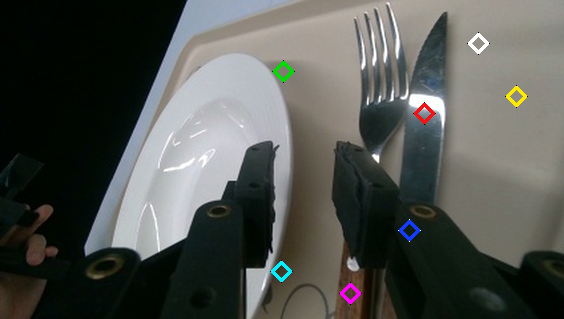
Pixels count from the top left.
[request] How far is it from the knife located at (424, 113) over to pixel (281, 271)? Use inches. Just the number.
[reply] 4.1
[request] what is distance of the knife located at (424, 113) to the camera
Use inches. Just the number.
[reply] 4.6
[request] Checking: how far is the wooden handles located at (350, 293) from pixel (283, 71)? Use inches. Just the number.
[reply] 5.8
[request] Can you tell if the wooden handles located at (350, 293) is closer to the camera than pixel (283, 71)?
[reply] yes
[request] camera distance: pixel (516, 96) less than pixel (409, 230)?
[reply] no
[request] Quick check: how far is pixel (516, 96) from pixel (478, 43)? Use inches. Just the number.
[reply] 1.1
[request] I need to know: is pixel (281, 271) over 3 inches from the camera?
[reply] yes
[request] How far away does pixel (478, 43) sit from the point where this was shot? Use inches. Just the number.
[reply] 4.4
